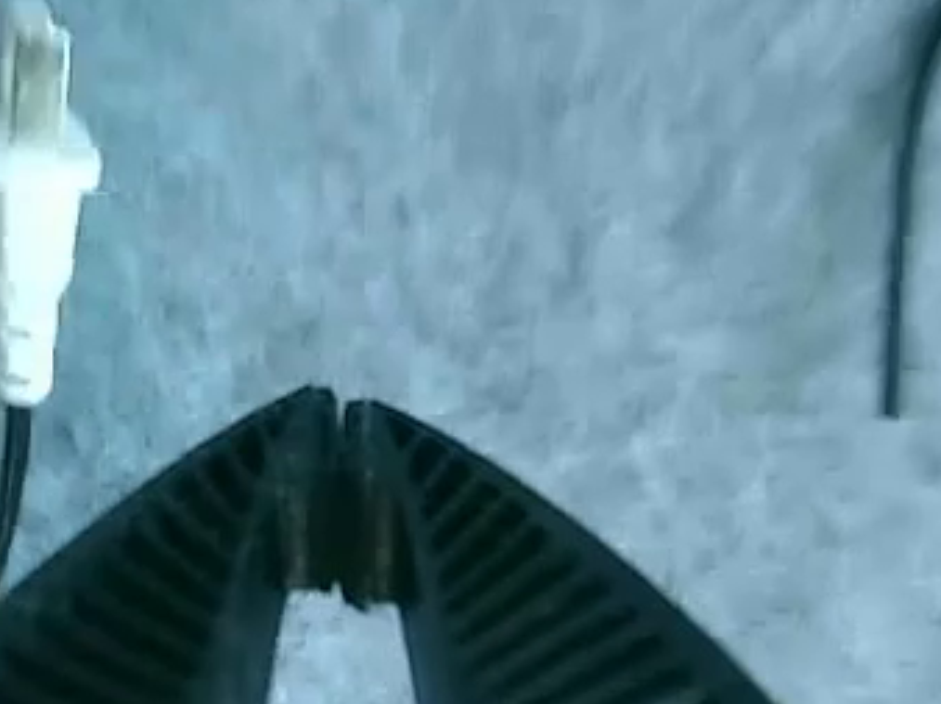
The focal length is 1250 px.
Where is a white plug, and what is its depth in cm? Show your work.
Position in the image: (34, 157)
Endpoints: (14, 7), (57, 338)
Size in pixels = √((57 − 14)² + (338 − 7)²) = 334 px
Actual size ≈ 4.7 cm
Depth = focal length × actual size ÷ size in pixels = 1250 × 4.7 ÷ 334 = 17.6 cm
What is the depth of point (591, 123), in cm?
18.3
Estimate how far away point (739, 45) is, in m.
0.182
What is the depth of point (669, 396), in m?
0.194
